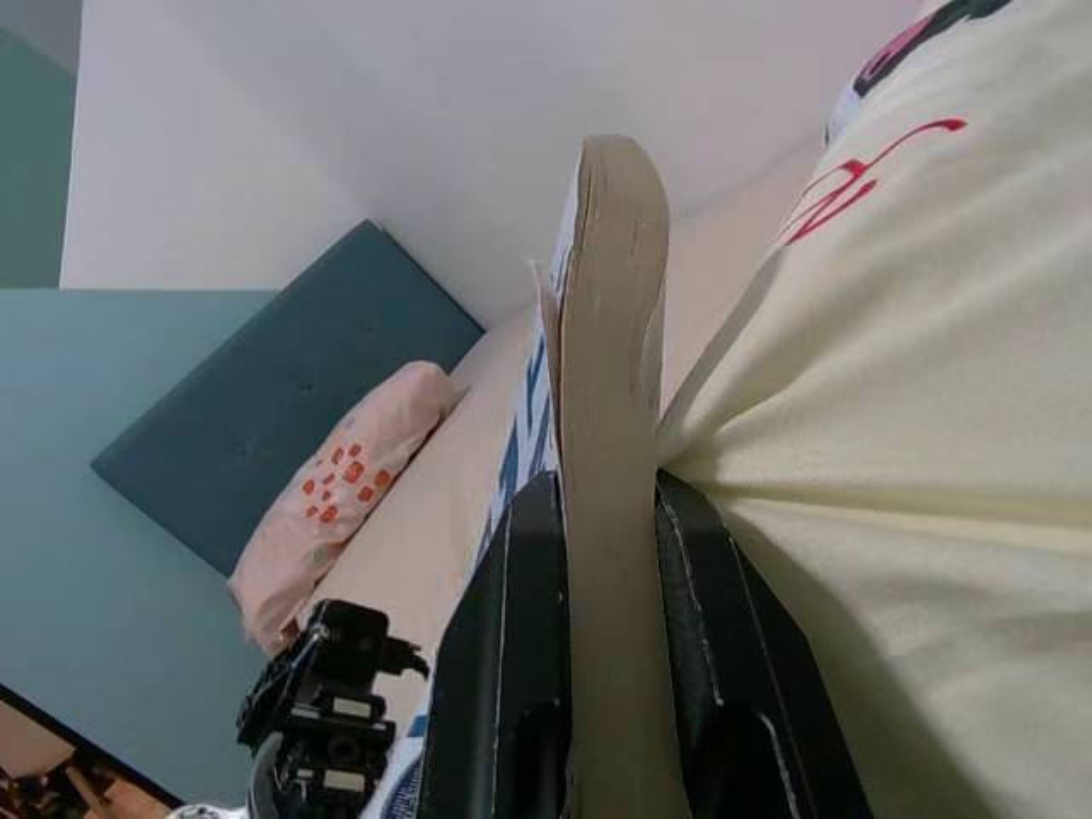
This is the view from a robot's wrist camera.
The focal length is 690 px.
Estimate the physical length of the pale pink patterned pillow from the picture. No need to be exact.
54 cm
